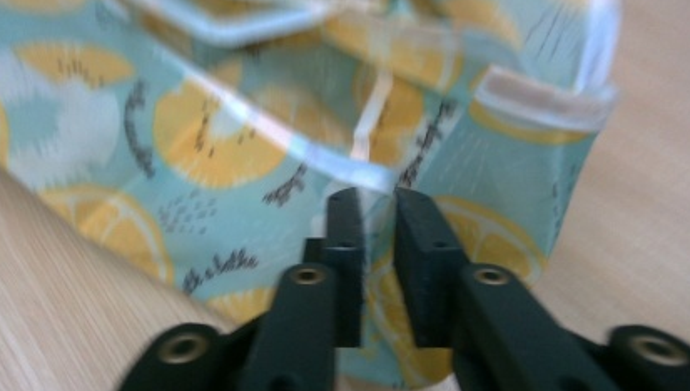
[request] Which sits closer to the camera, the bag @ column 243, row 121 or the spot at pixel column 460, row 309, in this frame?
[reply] The spot at pixel column 460, row 309.
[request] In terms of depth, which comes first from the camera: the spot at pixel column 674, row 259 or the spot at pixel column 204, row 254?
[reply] The spot at pixel column 204, row 254.
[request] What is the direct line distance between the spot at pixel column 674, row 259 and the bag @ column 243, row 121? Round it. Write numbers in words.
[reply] Sixteen centimetres.
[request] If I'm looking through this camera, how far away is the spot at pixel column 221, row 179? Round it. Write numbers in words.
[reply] Twelve centimetres.
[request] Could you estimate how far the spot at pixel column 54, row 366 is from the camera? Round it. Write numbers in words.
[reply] Eleven centimetres.
